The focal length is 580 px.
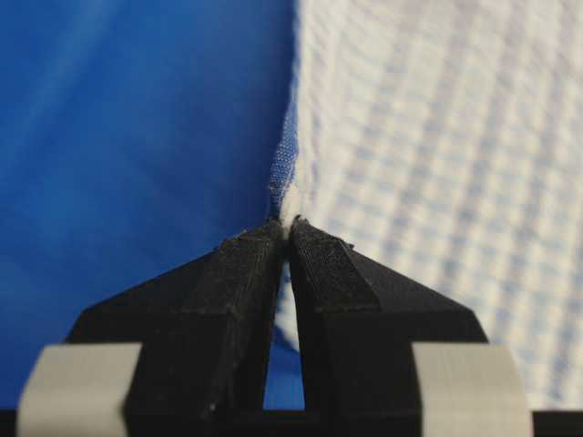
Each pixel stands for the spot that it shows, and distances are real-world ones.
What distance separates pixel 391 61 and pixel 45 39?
15.6 cm

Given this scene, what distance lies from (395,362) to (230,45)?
0.22 m

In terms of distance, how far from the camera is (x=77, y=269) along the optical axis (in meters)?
0.22

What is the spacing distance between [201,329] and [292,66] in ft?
0.62

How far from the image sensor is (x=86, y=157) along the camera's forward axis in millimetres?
236

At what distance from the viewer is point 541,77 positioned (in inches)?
11.01

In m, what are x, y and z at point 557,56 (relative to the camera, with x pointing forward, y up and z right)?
(0.285, 0.078, 0.137)

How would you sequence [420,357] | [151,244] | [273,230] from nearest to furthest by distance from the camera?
[420,357] → [273,230] → [151,244]

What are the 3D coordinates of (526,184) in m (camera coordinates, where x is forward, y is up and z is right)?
(0.253, 0.013, 0.108)

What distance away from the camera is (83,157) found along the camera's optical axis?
237mm

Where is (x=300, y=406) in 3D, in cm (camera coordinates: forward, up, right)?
(20.6, -6.8, 0.7)

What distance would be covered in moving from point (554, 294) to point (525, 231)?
0.03 m

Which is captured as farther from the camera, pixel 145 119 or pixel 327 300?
pixel 145 119

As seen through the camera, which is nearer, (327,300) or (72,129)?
(327,300)

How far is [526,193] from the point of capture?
0.823 ft

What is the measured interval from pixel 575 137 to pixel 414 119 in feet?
0.26

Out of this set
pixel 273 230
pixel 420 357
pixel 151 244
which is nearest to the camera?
pixel 420 357

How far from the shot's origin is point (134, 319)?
9.0 centimetres

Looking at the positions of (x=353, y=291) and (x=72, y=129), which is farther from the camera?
(x=72, y=129)

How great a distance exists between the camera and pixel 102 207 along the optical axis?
22.8cm

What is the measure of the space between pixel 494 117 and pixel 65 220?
19.2 cm

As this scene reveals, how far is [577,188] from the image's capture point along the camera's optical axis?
0.26 meters

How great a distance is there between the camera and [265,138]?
0.812 feet
